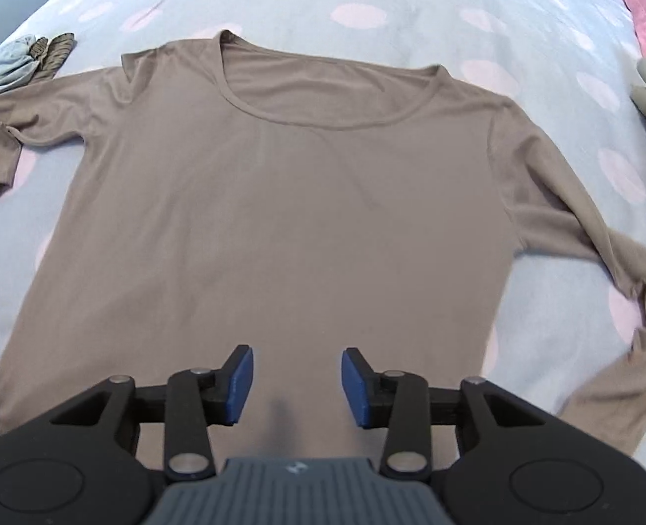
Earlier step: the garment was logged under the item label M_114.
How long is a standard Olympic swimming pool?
50 metres
Is the taupe long-sleeved shirt located at <285, 210> or is the scoop neckline located at <330, 97> the farther one from the camera?
The scoop neckline
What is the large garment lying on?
It is lying on a light blue fabric with pale pink dots.
How far off is the spot at <331, 428> from whoever took this picture (inches)?
About 8.5 inches
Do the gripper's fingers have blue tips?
Yes, both fingers have blue tips.
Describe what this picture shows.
A robot gripper is positioned over a brownish long-sleeved top spread out on a pale blue fabric with light pink spots.
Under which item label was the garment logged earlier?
M_114
